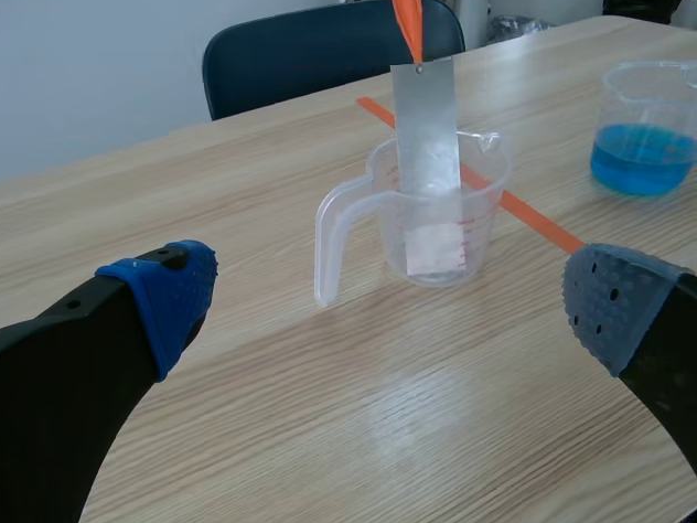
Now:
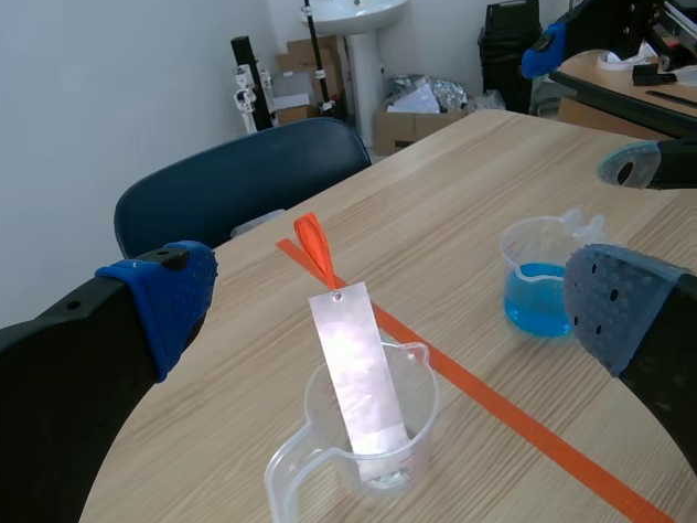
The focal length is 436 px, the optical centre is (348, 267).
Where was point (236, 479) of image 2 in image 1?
[283, 258]
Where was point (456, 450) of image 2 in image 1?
[511, 267]
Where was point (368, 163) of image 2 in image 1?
[463, 50]
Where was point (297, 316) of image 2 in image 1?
[366, 153]
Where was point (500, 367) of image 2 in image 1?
[574, 213]
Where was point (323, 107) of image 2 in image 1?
hidden
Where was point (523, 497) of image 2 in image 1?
hidden
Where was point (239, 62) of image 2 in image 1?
out of view
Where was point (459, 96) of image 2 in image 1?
hidden
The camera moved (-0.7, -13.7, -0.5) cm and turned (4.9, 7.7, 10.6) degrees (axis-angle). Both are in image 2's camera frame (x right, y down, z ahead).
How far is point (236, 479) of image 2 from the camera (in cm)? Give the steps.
Same point in image 1: (283, 258)
Lens distortion: small
Without the rotation = (283, 258) rotated by (-4.9, -7.7, -10.6) degrees = (224, 314)
Disparity in y = 314 − 479 = -165 px
Pixels from centre = 314 − 267 = 47 px
Depth = (focal length × move down − pixels from centre × move ahead) / disparity = (436 × (-13.7) − 47 × (-0.5)) / (-165) = (-5973.2 − (-23.5)) / (-165) = -5949.7 / (-165) = 36.1 cm
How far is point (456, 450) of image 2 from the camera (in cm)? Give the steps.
Same point in image 1: (511, 267)
Lens distortion: small
Without the rotation = (511, 267) rotated by (-4.9, -7.7, -10.6) degrees = (448, 280)
Disparity in y = 280 − 450 = -170 px
Pixels from centre = 280 − 267 = 13 px
Depth = (focal length × move down − pixels from centre × move ahead) / disparity = (436 × (-13.7) − 13 × (-0.5)) / (-170) = (-5973.2 − (-6.5)) / (-170) = -5966.7 / (-170) = 35.1 cm
